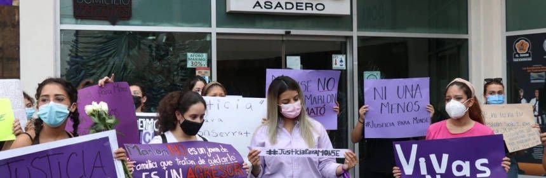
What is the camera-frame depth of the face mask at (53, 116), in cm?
397.1
